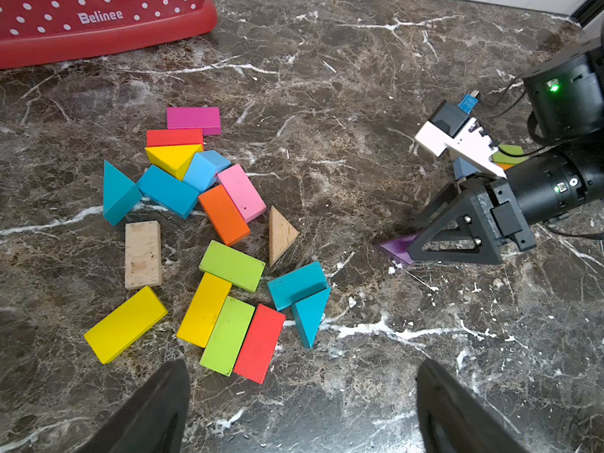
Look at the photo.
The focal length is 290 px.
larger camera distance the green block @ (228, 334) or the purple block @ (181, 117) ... the purple block
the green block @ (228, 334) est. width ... 3cm
